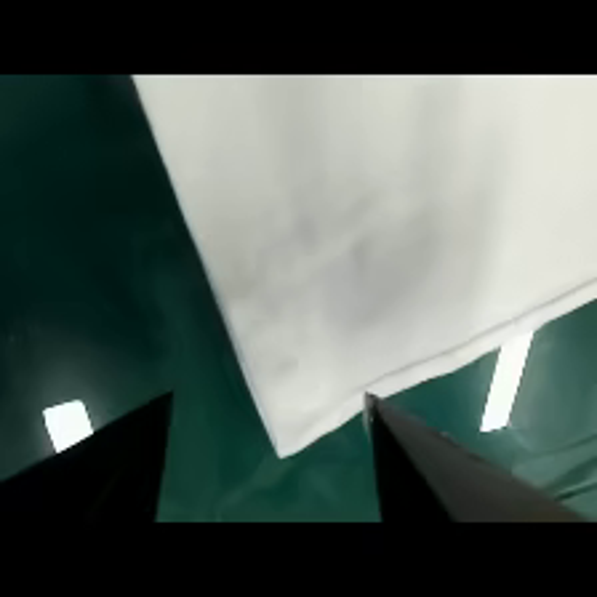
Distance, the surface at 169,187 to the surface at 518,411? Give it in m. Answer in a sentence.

The surface at 169,187 and the surface at 518,411 sit about 0.158m from each other.

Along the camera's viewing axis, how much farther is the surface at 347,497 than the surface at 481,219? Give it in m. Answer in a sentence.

Taking the surface at 481,219 as the reference, the surface at 347,497 is farther away by 0.052m.

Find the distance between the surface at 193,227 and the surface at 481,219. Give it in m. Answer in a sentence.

The real-world distance between the surface at 193,227 and the surface at 481,219 is approximately 0.082m.

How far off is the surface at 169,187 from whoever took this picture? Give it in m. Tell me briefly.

The surface at 169,187 lies at roughly 0.146m from the camera.

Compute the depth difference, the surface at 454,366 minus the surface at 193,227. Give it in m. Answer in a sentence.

Along the viewing axis, the surface at 454,366 lies beyond the surface at 193,227 by 0.057m.

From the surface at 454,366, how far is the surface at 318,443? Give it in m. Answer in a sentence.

A straight line from the surface at 454,366 to the surface at 318,443 would be 0.051m long.

